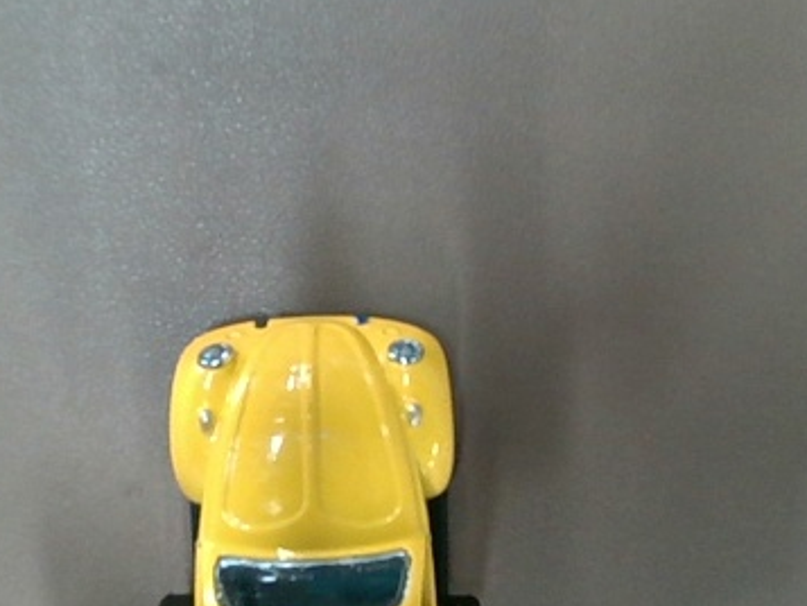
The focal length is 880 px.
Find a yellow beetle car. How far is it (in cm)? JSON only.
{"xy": [313, 593], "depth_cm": 13.2}
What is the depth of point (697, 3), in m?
0.151
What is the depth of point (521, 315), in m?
0.157
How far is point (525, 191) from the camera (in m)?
0.154
